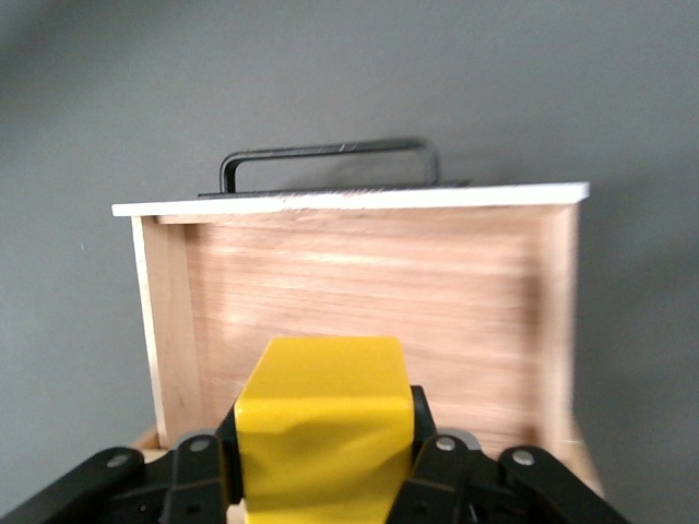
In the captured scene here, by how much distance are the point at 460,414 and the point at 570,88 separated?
11.63 inches

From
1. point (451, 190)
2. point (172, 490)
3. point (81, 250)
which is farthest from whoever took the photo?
point (81, 250)

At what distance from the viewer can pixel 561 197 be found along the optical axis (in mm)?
232

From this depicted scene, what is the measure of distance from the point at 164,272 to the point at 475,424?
0.283m

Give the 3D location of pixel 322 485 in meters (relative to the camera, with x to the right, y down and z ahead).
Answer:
(-0.009, 0.064, 0.121)

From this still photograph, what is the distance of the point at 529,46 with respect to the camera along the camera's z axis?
367mm

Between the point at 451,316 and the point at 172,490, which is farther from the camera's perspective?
the point at 451,316

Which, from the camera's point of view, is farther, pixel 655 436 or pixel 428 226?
pixel 655 436

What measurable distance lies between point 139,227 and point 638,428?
0.513 metres

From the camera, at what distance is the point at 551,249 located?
0.275m

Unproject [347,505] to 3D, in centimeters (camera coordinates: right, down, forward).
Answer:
(-0.1, 7.2, 12.5)

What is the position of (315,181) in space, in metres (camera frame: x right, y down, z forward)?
(-0.039, -0.086, 0.442)

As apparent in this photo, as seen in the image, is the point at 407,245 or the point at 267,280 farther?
the point at 267,280

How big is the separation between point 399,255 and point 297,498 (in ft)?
0.731

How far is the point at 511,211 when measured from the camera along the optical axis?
29.9cm

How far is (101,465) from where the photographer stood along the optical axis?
0.106 m

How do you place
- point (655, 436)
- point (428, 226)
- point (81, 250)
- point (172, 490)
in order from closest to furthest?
point (172, 490), point (428, 226), point (655, 436), point (81, 250)

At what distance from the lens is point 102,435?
616 mm

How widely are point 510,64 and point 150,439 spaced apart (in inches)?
18.06

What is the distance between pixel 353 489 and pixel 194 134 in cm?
43.1

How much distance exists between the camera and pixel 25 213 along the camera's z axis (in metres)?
0.542

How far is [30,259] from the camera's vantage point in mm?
561

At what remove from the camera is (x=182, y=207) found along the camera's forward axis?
0.303m
